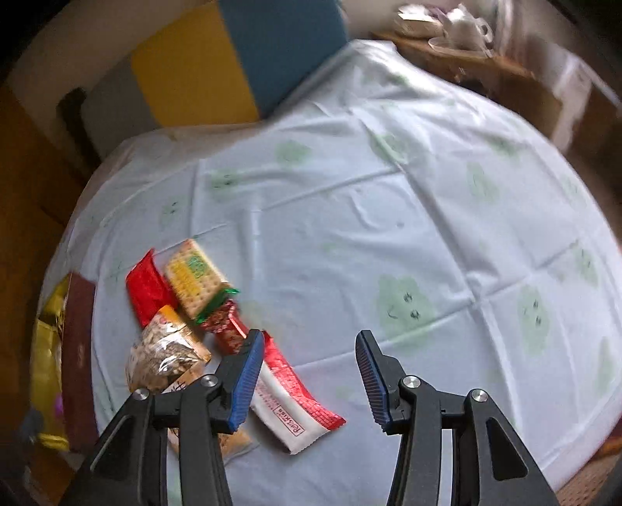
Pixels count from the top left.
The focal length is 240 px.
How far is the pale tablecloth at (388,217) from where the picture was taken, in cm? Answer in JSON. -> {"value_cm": 21.3}
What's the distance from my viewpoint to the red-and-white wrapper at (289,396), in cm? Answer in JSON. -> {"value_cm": 14.3}
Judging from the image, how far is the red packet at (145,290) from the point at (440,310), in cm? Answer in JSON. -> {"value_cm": 29.7}
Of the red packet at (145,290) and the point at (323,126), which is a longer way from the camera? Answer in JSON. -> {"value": "point at (323,126)"}
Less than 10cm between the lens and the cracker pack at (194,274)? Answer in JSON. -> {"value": false}
